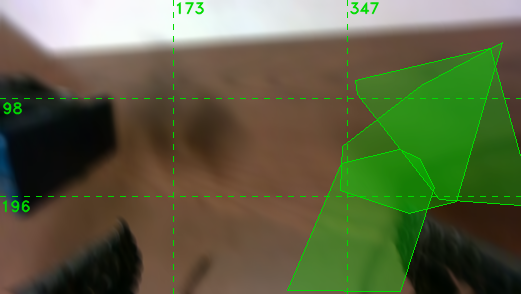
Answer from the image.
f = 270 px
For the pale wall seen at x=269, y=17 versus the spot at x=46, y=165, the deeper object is the pale wall seen at x=269, y=17.
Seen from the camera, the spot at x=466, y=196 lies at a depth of 29.2 cm.
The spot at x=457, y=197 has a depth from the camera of 29.3 cm.
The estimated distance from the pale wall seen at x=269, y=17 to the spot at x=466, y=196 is 40.0 cm.
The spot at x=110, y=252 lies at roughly 8.0 cm from the camera.
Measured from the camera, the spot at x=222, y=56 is 53.8 cm away.
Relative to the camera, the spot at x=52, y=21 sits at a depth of 68.2 cm.
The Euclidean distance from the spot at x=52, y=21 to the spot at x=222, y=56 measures 50.5 cm.
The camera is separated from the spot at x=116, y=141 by 33.2 cm.
